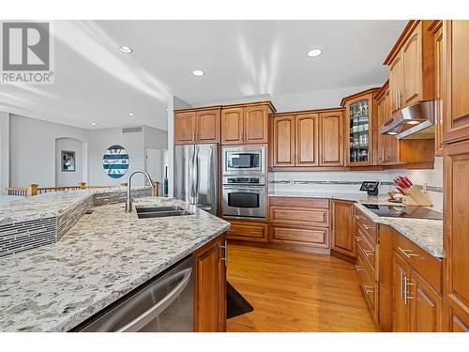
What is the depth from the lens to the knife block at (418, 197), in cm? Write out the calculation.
Edge pixels: (403, 202), (432, 202)
Real size across the view ≈ 28.7 cm
Size in the image = 432 - 403 = 29 px
Focal length ≈ 230 px
Depth = focal length × real size / size in the image = 230 × 28.7 / 29 = 227.6 cm
